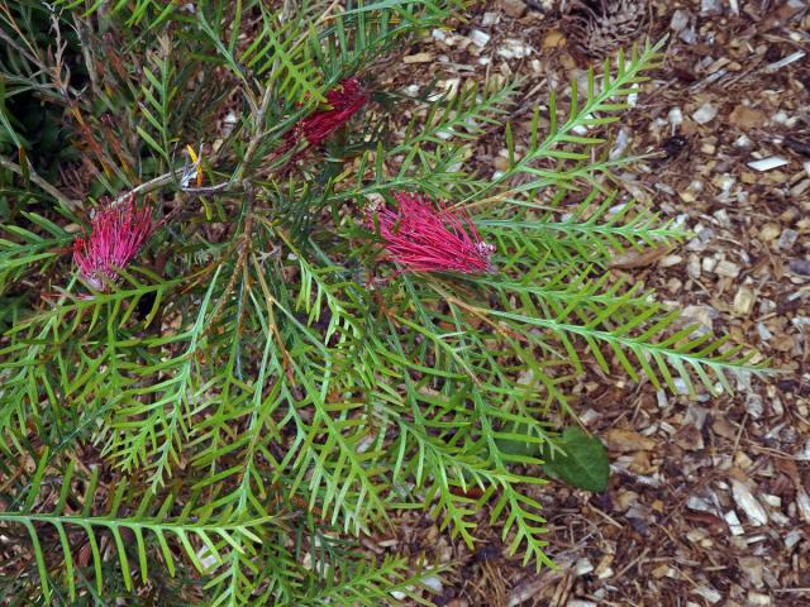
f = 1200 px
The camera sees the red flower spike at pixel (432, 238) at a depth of 62.2 cm.
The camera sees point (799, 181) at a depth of 92.3 cm.
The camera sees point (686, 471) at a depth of 87.5 cm.
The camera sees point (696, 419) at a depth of 88.3 cm.
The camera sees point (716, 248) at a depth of 92.4 cm.
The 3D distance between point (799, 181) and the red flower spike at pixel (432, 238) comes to 42.2 cm.
